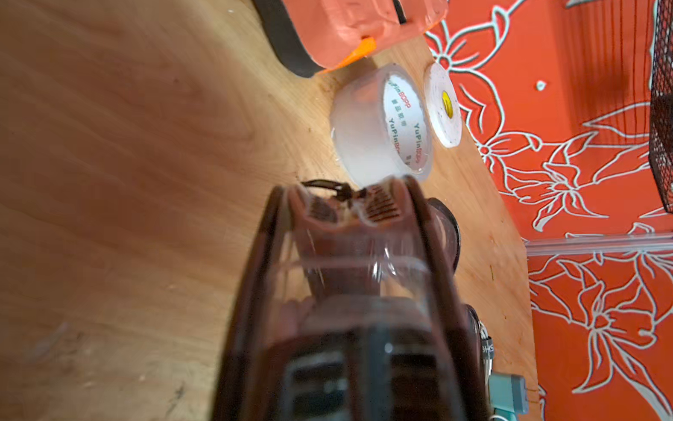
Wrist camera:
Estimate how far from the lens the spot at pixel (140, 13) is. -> Looks like 13.2 cm.
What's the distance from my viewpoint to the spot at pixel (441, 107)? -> Estimated at 38.2 cm.
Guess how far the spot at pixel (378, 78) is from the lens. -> 19.8 cm, roughly.
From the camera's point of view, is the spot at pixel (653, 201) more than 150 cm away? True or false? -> false
